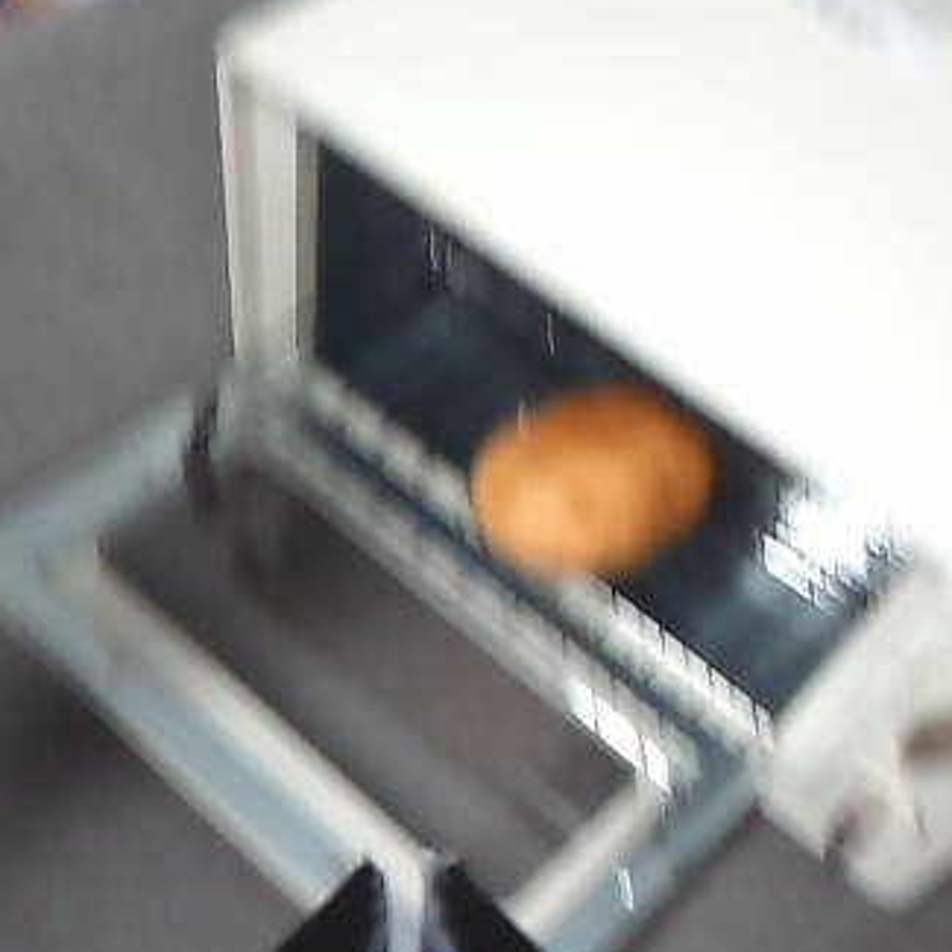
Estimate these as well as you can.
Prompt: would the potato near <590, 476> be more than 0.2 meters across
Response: no

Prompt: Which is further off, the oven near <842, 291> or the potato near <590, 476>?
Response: potato

